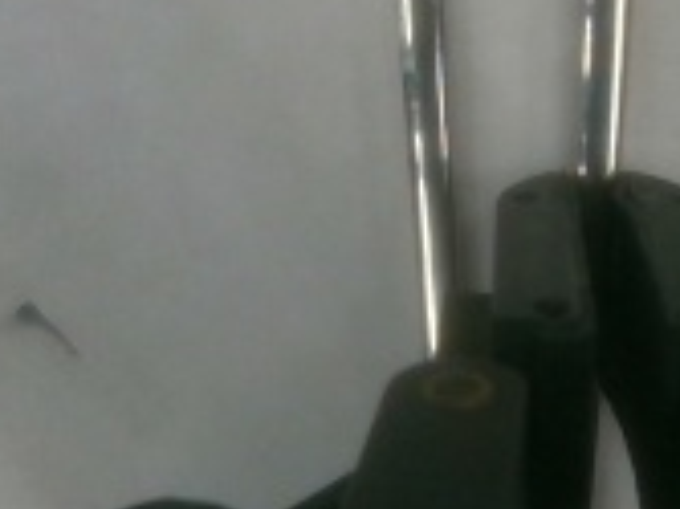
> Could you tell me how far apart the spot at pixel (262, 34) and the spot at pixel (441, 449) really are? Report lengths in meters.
Around 0.065 metres
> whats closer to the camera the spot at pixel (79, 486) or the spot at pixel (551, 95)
The spot at pixel (551, 95)
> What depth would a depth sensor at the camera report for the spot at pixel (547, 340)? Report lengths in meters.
Around 0.068 metres
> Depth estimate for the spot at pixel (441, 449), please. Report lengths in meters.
Around 0.059 metres
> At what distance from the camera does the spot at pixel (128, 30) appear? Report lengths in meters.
Around 0.112 metres
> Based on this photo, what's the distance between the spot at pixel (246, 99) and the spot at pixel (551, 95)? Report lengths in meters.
Around 0.037 metres
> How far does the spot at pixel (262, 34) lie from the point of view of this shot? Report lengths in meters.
Around 0.108 metres
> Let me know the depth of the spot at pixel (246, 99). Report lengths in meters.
Around 0.111 metres
